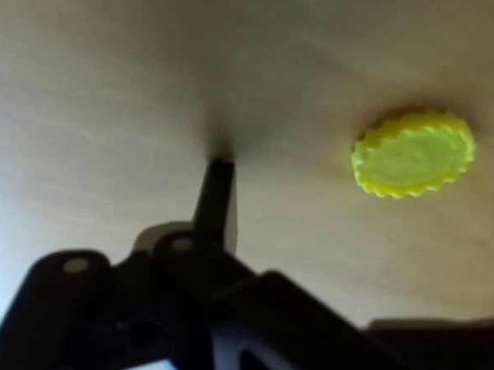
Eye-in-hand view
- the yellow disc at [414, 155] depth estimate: 6 inches
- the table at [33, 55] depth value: 5 inches
